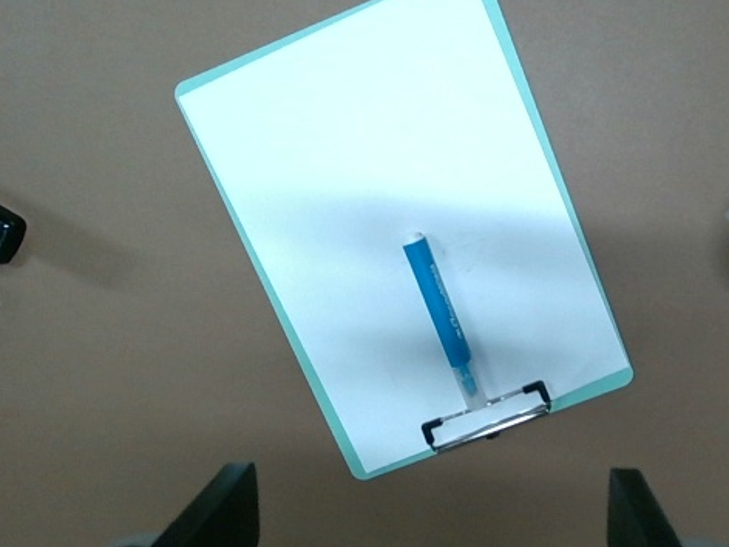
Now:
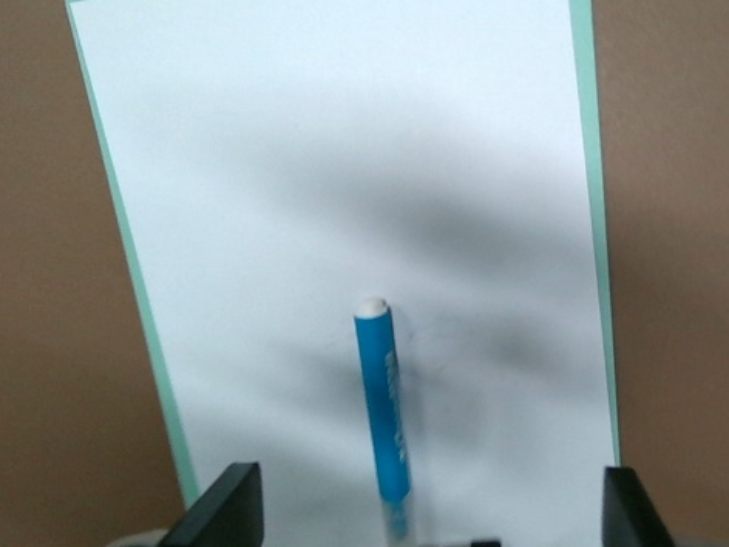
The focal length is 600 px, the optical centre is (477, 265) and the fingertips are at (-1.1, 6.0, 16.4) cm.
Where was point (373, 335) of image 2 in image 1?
[418, 254]
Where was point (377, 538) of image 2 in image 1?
[458, 400]
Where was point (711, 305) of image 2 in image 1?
[636, 178]
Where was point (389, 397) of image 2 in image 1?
[440, 293]
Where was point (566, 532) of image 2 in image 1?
[587, 362]
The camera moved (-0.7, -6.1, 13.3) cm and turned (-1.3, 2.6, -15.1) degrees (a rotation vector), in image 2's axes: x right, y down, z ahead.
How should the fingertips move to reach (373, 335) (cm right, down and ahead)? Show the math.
Same point in image 1: (418, 254)
Lens distortion: small
With the camera's turn undone = (418, 254) rotated by (1.3, -2.6, 15.1) degrees = (397, 222)
Disparity in y = 222 - 335 = -113 px
Pixels from centre = 222 - 265 = -43 px
Depth = (focal length × move down - pixels from centre × move ahead) / disparity = (600 × (-6.1) - (-43) × 13.3) / (-113) = (-3660 - (-571.9)) / (-113) = -3088.1 / (-113) = 27.3 cm
Right of the camera = (x - centre x) × depth / focal length = (373 - 477) × 27.3 / 600 = -4.7 cm
Down from the camera = (y - centre y) × depth / focal length = (335 - 265) × 27.3 / 600 = 3.2 cm
Offset = (right, down, depth) - fingertips = (-4.7, 3.2, 27.3) - (-1.1, 6.0, 16.4) = (-3.6, -2.8, 10.9) cm
Between the fingers? no
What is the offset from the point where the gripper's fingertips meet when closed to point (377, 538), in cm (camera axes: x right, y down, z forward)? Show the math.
Same point in image 1: (458, 400)
Lens distortion: small
With the camera's turn undone = (458, 400) rotated by (1.3, -2.6, 15.1) degrees = (398, 373)
Disparity in y = 373 - 538 = -165 px
Pixels from centre = 373 - 265 = 108 px
Depth = (focal length × move down - pixels from centre × move ahead) / disparity = (600 × (-6.1) - 108 × 13.3) / (-165) = (-3660 - 1436.4) / (-165) = -5096.4 / (-165) = 30.9 cm
Right of the camera = (x - centre x) × depth / focal length = (377 - 477) × 30.9 / 600 = -5.2 cm
Down from the camera = (y - centre y) × depth / focal length = (538 - 265) × 30.9 / 600 = 14.1 cm
Offset = (right, down, depth) - fingertips = (-5.2, 14.1, 30.9) - (-1.1, 6.0, 16.4) = (-4.1, 8.1, 14.5) cm
Between the fingers? no
